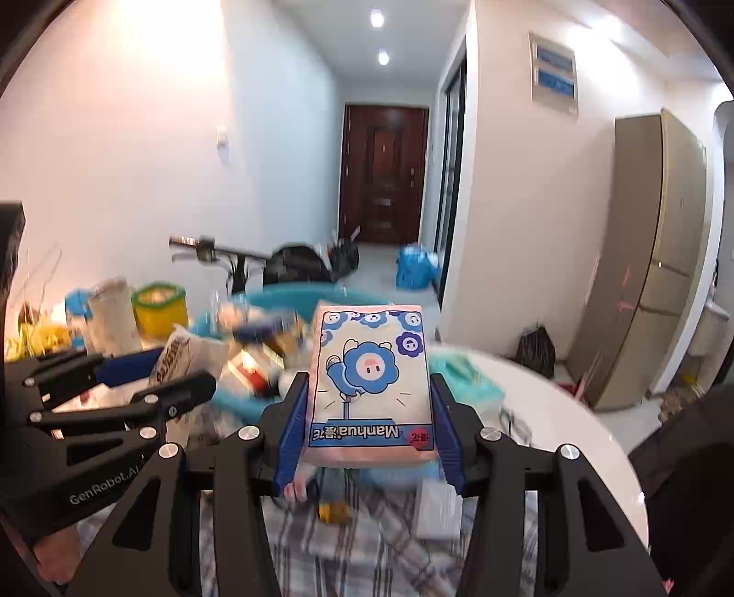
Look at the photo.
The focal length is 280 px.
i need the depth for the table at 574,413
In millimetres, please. 361 millimetres.
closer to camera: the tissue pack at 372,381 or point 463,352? The tissue pack at 372,381.
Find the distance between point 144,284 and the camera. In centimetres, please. 80.0 centimetres.
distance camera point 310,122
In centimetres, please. 217.9 centimetres.
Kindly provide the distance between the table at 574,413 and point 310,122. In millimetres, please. 2761 millimetres.
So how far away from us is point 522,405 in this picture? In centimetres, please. 39.1 centimetres.
